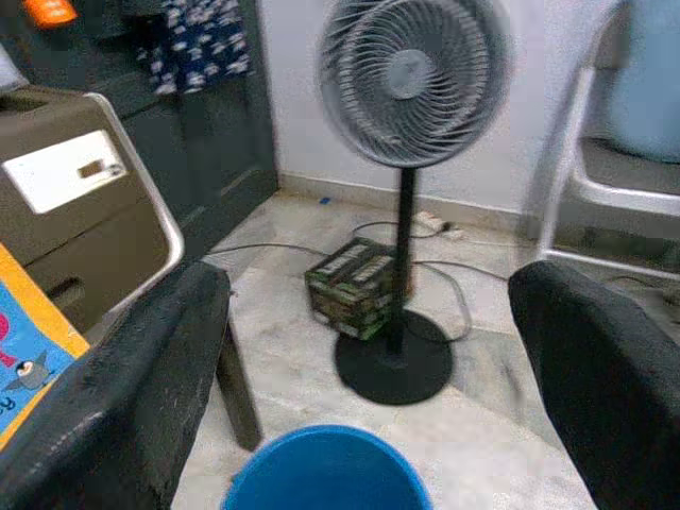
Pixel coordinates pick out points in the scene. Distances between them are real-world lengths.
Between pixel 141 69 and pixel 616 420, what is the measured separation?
1164 millimetres

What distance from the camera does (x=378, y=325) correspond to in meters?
1.047

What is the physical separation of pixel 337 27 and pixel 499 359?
781mm

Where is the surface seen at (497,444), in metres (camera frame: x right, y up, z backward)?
(0.305, -0.373, -0.838)

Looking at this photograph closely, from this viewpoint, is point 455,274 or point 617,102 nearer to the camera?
point 617,102

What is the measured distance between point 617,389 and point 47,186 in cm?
44.6

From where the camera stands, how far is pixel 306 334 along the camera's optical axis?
108.0 centimetres

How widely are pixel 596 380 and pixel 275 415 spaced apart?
3.005 ft

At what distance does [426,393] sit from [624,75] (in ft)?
2.717

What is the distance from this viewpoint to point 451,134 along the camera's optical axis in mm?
591

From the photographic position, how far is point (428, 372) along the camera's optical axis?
37.89 inches

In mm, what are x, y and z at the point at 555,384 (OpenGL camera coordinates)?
(42, -26, -84)

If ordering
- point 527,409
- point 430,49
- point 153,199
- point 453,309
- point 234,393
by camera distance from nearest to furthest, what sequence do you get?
point 153,199 → point 430,49 → point 234,393 → point 527,409 → point 453,309

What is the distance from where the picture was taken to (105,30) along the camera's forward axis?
898 mm

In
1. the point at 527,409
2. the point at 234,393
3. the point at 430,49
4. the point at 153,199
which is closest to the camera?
the point at 153,199

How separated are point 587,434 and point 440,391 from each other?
91.4 cm

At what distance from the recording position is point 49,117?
0.393 meters

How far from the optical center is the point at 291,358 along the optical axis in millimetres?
1022

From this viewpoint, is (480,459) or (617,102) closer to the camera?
(480,459)

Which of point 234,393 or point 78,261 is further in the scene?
point 234,393

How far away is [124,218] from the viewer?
1.468ft

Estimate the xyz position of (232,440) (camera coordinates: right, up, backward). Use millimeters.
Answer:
(-216, -378, -869)

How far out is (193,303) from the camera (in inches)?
3.08
